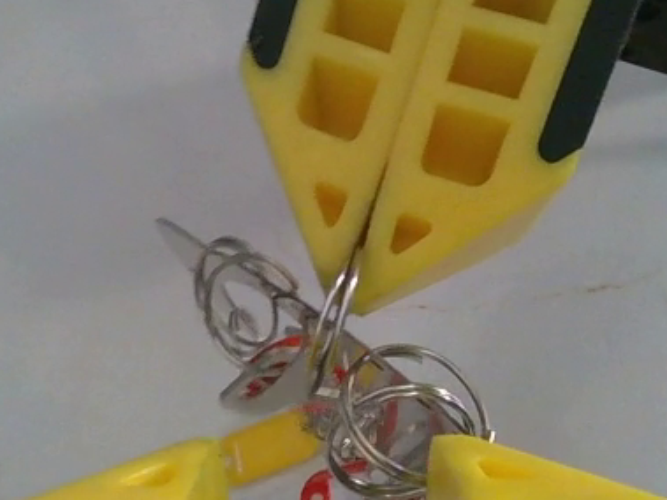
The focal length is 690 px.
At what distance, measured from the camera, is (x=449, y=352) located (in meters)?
0.296

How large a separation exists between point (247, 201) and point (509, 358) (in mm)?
150

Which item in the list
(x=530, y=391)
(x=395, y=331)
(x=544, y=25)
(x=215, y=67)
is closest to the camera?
(x=544, y=25)

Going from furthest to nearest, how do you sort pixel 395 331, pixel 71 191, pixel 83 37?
pixel 83 37, pixel 71 191, pixel 395 331

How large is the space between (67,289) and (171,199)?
69 mm

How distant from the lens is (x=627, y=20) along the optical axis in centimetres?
9.2

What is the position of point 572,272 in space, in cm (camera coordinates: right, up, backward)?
(10.4, -0.9, -30.5)

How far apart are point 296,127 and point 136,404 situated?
0.793ft

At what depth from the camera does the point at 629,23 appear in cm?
9.2

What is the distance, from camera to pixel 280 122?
0.101 meters

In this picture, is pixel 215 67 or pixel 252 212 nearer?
pixel 252 212

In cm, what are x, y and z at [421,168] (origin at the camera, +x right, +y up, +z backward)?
(1.2, 1.2, -9.8)

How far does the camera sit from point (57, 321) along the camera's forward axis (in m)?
0.339

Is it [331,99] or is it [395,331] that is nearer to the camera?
[331,99]

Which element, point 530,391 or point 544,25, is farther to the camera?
point 530,391

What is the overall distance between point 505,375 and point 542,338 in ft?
0.074

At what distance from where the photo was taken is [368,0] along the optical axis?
0.099 metres

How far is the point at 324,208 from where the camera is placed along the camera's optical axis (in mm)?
104

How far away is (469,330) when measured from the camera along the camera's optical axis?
0.984 ft

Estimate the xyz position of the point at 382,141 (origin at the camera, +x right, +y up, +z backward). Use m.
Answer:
(0.007, 0.016, -0.099)

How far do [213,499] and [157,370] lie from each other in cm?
24.0

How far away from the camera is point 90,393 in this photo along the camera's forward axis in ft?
1.040

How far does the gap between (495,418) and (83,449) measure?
177mm
